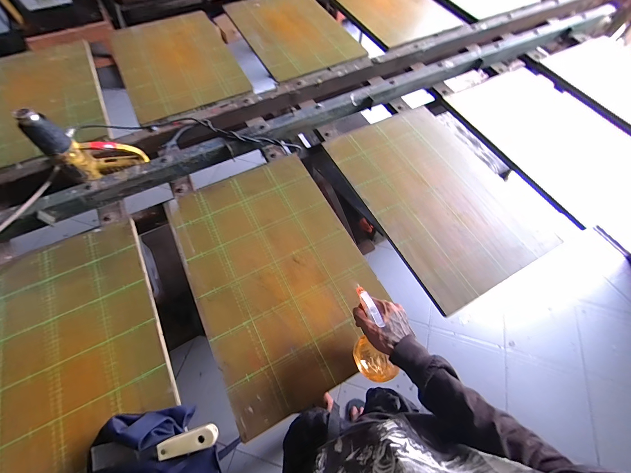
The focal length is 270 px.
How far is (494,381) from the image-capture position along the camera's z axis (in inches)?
52.42

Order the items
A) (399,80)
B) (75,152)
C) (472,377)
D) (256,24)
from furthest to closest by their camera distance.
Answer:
(472,377)
(256,24)
(399,80)
(75,152)

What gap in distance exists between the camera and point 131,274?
640 millimetres

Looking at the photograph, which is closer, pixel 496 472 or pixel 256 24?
pixel 496 472

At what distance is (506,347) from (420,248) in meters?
1.11

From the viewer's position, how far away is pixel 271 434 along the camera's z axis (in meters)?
1.20

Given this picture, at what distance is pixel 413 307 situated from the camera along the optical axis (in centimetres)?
144.3

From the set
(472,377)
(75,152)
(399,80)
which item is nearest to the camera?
(75,152)

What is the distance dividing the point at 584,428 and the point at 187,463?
169.1cm

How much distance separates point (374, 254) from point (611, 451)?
4.414 ft

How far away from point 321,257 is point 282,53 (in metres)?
0.92

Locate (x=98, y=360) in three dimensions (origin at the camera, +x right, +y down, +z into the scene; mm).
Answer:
(-444, 254, 550)

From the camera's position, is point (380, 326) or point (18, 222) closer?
point (380, 326)

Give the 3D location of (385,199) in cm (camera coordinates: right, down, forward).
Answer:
(19.1, -10.0, 73.4)

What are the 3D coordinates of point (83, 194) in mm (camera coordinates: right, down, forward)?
(-592, -106, 685)

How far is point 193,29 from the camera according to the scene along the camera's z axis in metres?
1.05

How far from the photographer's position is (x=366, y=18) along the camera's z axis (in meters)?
1.25

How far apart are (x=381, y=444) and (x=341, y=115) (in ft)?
2.68

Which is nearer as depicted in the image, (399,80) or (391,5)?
(399,80)

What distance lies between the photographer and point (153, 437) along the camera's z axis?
45.1 cm

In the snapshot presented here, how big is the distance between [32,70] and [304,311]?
1.22m

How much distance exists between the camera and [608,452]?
119.0 centimetres

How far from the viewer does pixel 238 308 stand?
60.3 centimetres
